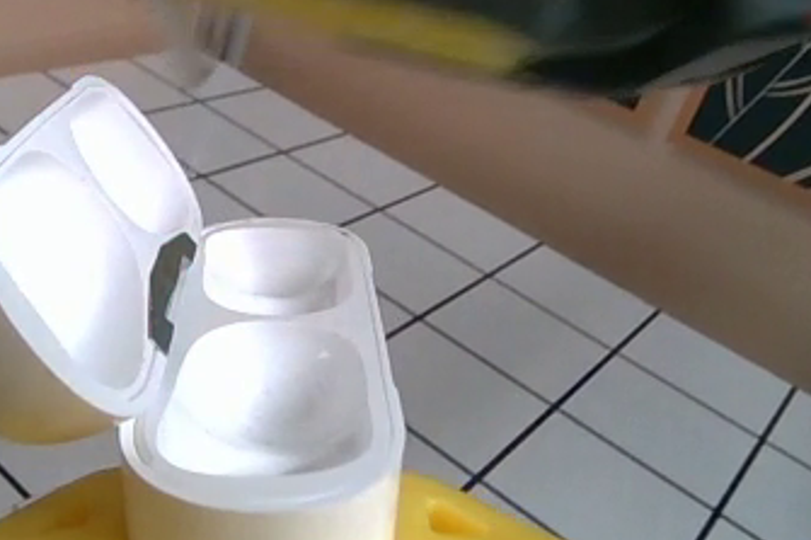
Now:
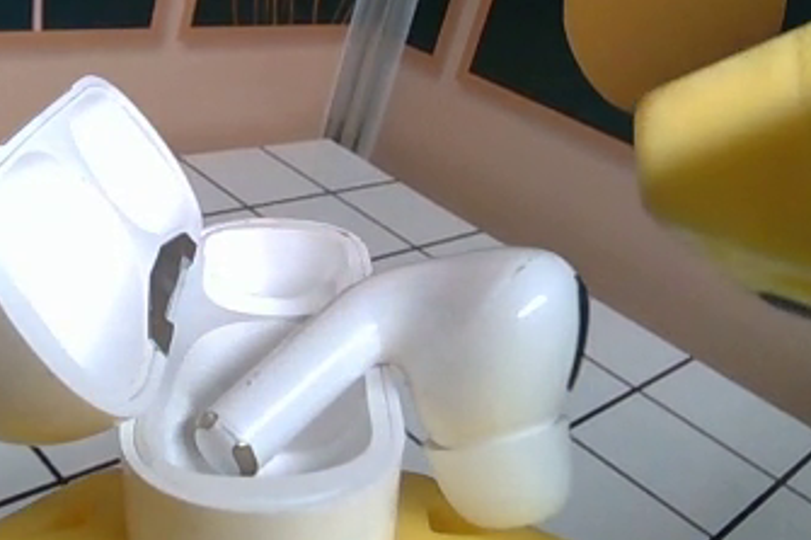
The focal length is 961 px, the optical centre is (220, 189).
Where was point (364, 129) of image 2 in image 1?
[232, 37]
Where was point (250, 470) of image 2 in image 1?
moved
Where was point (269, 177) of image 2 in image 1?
[137, 89]
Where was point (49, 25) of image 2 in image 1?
out of view
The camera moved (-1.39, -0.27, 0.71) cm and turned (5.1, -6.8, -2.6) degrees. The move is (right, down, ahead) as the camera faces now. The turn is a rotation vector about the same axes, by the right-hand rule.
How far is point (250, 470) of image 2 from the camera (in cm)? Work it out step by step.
Same point in image 1: it moved, so can't triangulate
Estimated depth ≈ 7.0 cm
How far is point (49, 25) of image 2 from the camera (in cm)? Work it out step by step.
Same point in image 1: out of view, so can't triangulate
Estimated depth ≈ 71.6 cm
